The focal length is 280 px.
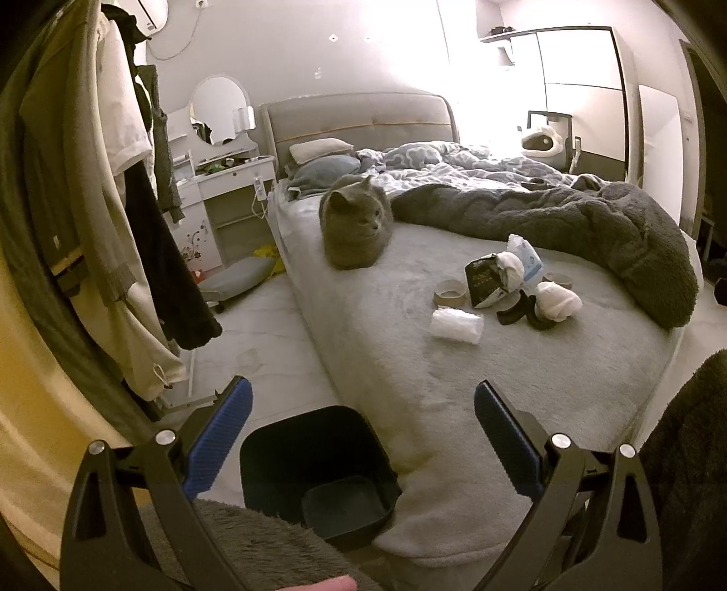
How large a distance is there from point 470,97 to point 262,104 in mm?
1878

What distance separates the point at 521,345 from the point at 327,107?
1964 millimetres

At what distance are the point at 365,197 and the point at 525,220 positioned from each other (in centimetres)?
34.1

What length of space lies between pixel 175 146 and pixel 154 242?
1.50 m

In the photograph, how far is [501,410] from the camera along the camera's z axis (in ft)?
0.27

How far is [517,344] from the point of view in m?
0.29

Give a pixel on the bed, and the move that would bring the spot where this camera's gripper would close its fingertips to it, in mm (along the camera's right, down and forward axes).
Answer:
[386, 346], offset (34, 24, 232)

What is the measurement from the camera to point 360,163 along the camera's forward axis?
4.520 ft

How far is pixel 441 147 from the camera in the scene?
162.0 cm

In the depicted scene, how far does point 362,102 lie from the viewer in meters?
1.66

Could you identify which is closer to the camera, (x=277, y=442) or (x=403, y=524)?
(x=403, y=524)

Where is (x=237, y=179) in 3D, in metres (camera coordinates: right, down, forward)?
(-0.749, -0.739, 1.462)

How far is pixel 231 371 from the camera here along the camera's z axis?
3.087 feet

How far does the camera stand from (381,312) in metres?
0.41

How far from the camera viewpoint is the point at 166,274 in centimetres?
53.5

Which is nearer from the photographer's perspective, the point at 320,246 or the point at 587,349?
the point at 587,349

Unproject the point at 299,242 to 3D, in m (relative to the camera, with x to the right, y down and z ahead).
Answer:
(-0.203, -0.196, 0.896)
